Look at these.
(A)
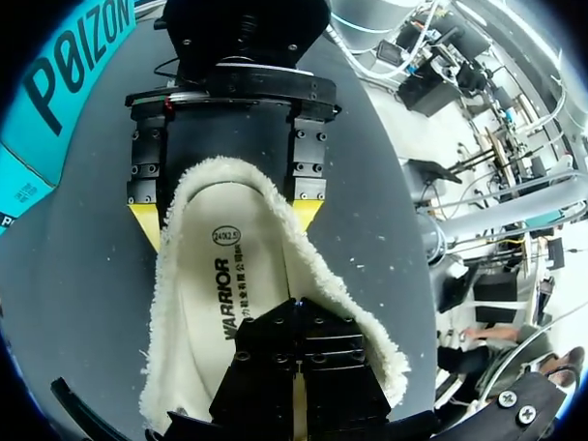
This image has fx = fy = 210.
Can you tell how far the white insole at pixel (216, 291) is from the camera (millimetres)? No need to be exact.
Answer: 107
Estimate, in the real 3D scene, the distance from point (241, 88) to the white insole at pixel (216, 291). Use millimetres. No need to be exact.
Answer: 113
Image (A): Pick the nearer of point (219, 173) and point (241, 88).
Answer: point (241, 88)
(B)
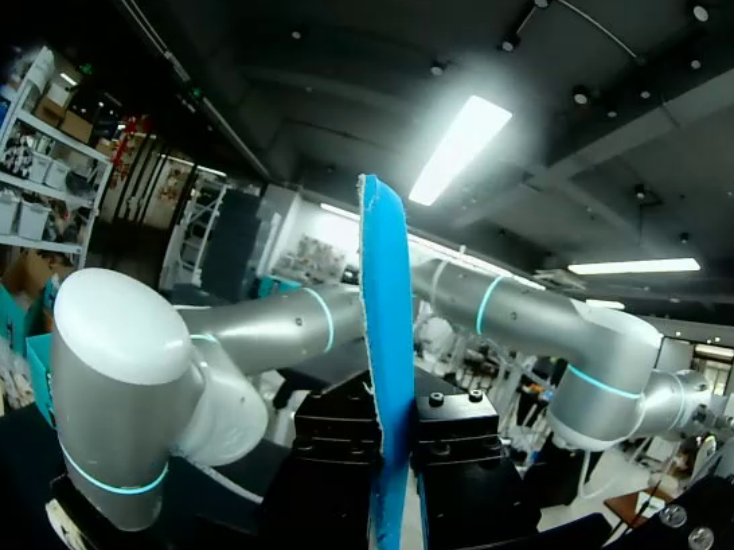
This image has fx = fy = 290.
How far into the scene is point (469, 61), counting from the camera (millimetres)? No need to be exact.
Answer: 1537
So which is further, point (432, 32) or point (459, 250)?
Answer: point (459, 250)
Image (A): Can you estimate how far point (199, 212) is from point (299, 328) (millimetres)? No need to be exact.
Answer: 82
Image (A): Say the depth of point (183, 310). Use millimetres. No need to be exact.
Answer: 92
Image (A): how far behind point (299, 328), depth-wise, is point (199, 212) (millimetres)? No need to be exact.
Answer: 33
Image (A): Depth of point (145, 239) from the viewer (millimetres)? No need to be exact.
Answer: 121
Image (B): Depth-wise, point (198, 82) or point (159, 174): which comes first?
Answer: point (198, 82)
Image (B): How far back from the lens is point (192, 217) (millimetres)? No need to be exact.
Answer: 3320
